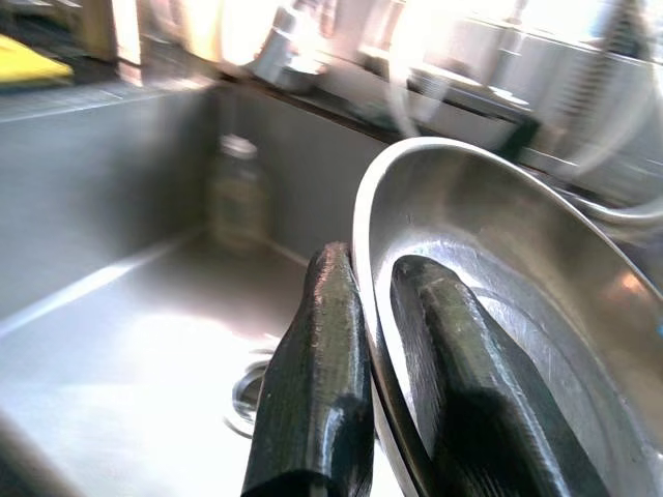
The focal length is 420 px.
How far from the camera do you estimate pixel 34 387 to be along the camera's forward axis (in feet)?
1.28

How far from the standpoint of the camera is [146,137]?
47.4cm

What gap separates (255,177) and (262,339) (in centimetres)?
20.6

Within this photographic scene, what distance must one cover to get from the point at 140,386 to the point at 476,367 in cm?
43.0

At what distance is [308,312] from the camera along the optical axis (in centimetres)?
7.0

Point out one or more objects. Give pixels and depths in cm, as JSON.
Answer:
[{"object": "steel bowl", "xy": [497, 269], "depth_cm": 18.8}]

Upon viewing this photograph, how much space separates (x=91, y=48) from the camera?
18.95 inches

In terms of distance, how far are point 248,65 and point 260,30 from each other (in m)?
0.05

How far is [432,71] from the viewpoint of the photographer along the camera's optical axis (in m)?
0.42

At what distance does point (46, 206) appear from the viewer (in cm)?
41.0

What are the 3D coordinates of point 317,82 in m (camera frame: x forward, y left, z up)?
(0.522, 0.016, 0.206)

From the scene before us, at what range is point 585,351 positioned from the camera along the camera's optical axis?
182mm

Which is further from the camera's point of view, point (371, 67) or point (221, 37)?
point (221, 37)

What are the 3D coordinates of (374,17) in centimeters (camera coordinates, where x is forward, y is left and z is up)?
(48.4, -5.3, 26.9)

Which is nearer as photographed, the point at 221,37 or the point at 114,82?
the point at 114,82

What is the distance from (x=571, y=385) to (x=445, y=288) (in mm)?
132

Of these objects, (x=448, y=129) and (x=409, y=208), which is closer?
(x=409, y=208)

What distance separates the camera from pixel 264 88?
1.740ft
